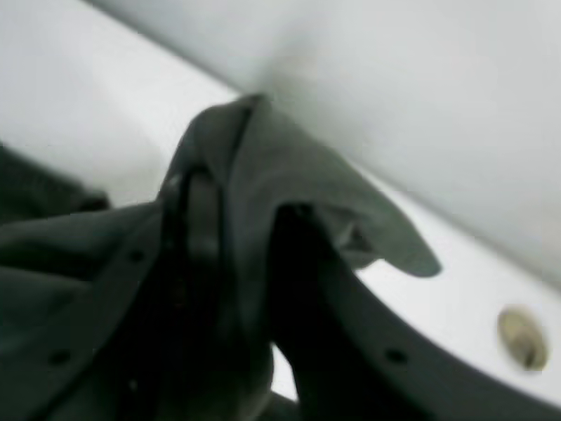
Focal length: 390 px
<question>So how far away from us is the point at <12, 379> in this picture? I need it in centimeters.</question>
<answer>approximately 4.9 centimeters</answer>
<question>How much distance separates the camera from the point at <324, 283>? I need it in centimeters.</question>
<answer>approximately 8.0 centimeters</answer>
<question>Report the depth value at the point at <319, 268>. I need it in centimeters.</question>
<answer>approximately 8.5 centimeters</answer>
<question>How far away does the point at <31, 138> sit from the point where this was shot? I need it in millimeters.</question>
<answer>approximately 331 millimeters</answer>
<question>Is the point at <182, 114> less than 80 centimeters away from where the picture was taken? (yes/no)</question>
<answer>yes</answer>
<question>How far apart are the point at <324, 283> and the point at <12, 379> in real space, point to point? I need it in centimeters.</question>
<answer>approximately 5.6 centimeters</answer>
